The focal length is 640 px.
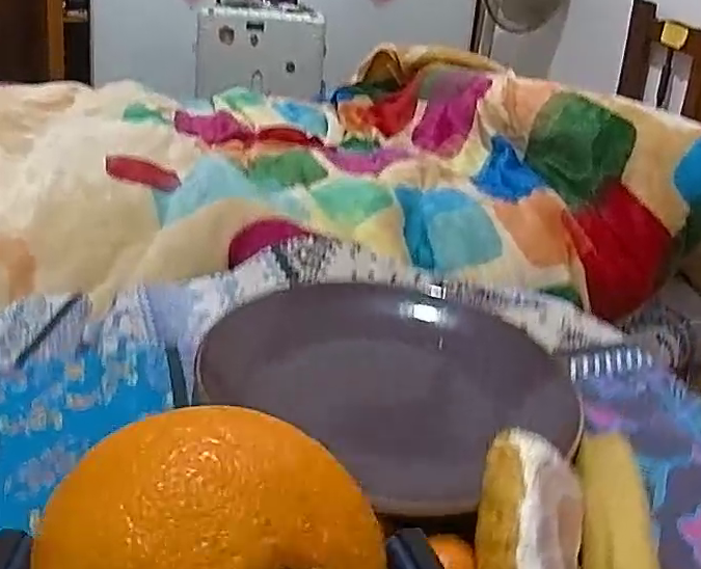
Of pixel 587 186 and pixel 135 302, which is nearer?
pixel 135 302

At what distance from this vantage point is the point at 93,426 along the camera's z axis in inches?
10.88

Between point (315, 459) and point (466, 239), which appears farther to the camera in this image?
point (466, 239)

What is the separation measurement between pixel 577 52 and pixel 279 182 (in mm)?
1584

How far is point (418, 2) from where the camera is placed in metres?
2.162

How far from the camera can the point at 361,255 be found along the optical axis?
545mm

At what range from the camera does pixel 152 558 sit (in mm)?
81

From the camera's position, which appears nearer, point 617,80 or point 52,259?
point 52,259

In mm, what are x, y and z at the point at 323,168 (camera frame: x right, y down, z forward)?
(-29, -138, 757)

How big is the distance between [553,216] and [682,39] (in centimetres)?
116.5

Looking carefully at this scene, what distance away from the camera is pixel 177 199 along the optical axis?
1.915ft

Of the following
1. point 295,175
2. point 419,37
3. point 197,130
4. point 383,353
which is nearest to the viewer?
point 383,353

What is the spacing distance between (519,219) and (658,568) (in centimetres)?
53.8

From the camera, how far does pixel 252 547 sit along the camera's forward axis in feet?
0.282

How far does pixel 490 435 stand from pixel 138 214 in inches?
15.69

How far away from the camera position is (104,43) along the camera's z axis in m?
1.853

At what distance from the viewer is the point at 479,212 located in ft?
2.321

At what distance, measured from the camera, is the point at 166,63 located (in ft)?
6.415

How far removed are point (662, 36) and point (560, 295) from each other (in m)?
1.289

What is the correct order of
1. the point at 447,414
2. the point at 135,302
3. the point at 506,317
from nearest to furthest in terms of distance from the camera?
the point at 447,414
the point at 506,317
the point at 135,302

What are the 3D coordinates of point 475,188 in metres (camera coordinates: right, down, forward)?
(0.155, -0.119, 0.770)

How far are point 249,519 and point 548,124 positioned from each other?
0.839 meters

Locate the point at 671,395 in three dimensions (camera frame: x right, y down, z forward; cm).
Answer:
(21.0, 6.2, 37.1)
